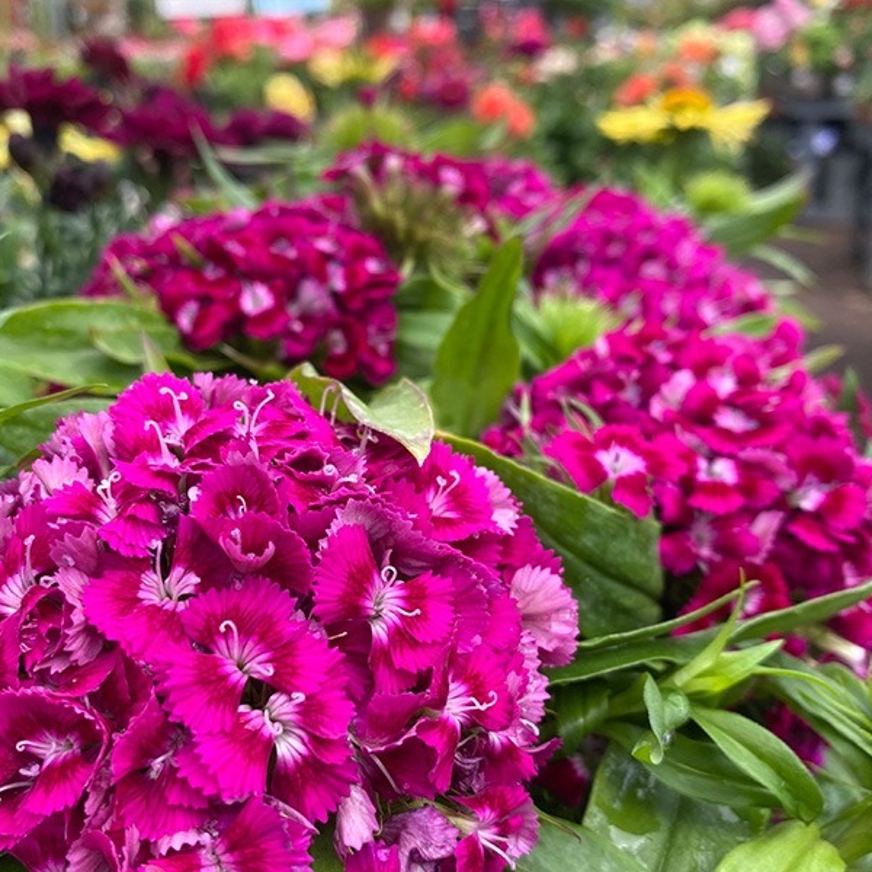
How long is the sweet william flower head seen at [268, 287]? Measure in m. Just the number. 0.071
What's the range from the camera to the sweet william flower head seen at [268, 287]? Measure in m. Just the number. 0.365
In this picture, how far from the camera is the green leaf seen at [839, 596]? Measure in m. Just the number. 0.292
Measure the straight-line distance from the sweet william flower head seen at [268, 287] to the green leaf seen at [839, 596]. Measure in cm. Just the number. 15.1
